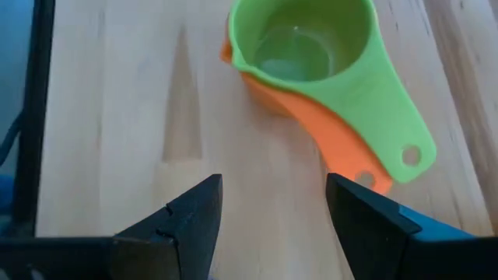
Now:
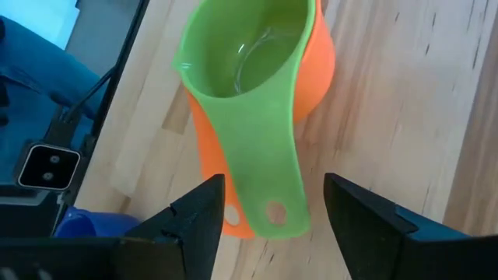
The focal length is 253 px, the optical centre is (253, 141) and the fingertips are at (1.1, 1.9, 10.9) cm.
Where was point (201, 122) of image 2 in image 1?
[310, 111]
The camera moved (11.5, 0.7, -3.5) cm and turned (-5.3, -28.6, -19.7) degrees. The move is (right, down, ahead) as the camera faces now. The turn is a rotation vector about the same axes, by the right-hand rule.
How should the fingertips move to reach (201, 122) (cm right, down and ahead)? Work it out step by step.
Match in image 1: (310, 111)
Lens distortion: small
Without the rotation = (310, 111) rotated by (5.3, 28.6, 19.7) degrees = (490, 128)
Shift in x = 490 - 201 = 289 px
Pixels from centre = 490 - 253 = 237 px
Depth = (focal length * move right - pixels from centre * move ahead) / shift = (253 * 11.5 - 237 * (-3.5)) / 289 = (2909.5 - (-829.5)) / 289 = 3739 / 289 = 12.9 cm
Right of the camera = (x - centre x) * depth / focal length = (201 - 253) * 12.9 / 253 = -2.7 cm
Down from the camera = (y - centre y) * depth / focal length = (122 - 141) * 12.9 / 253 = -1.0 cm
Offset = (right, down, depth) - fingertips = (-2.7, -1.0, 12.9) - (1.1, 1.9, 10.9) = (-3.8, -2.9, 2.0) cm
Is that point where the fingertips would close? no
